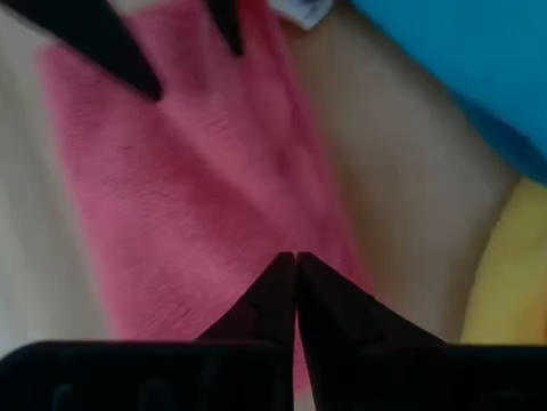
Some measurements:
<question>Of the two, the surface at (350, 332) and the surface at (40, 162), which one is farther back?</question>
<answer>The surface at (40, 162).</answer>
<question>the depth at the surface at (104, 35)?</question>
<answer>9.9 cm, roughly.</answer>
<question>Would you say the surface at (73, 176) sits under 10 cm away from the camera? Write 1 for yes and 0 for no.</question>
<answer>0</answer>
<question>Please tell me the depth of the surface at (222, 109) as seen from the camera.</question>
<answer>It's about 14.0 cm away.</answer>
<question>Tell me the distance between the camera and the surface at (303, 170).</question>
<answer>The camera is 14.0 cm from the surface at (303, 170).</answer>
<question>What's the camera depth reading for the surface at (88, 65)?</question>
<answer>That's 15.9 cm.</answer>
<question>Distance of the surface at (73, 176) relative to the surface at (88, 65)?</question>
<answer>I get 4.9 cm.</answer>
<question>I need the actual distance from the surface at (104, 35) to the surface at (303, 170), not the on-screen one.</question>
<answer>Roughly 7.8 cm.</answer>
